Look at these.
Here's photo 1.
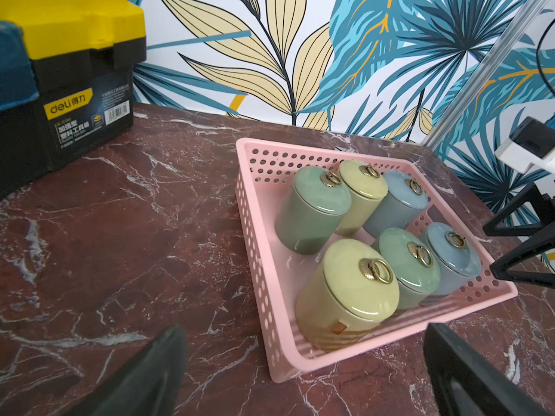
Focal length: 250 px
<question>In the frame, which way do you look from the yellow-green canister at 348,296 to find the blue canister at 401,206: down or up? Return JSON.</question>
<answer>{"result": "up"}</answer>
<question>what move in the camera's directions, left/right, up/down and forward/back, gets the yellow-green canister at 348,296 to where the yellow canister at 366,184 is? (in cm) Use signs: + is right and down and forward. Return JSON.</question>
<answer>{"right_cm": 4.8, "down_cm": -9.5, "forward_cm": 13.2}</answer>
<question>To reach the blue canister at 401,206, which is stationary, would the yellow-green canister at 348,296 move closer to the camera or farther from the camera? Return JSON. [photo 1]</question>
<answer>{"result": "farther"}</answer>
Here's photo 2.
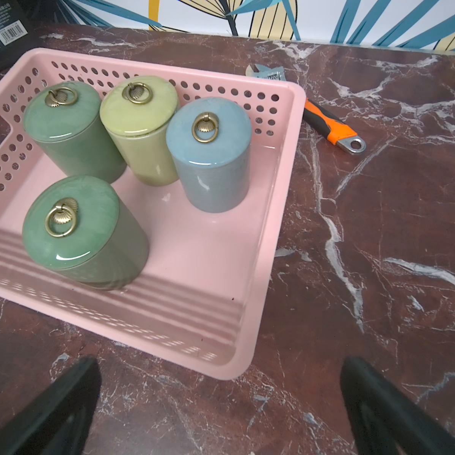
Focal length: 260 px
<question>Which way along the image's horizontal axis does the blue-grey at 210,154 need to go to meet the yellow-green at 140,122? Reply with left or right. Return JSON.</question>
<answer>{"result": "left"}</answer>
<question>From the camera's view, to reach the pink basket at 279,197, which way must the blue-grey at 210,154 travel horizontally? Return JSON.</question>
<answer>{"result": "right"}</answer>
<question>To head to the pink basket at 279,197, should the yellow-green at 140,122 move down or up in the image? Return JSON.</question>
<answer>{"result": "down"}</answer>
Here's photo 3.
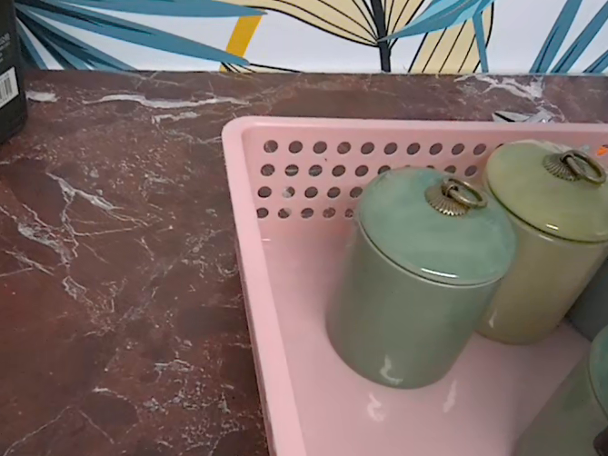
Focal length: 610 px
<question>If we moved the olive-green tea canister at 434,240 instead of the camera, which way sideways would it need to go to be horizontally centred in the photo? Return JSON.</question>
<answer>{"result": "left"}</answer>
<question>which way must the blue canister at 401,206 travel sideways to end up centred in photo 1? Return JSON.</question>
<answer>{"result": "left"}</answer>
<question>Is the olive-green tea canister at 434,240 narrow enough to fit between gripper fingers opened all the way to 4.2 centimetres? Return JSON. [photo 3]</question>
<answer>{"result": false}</answer>
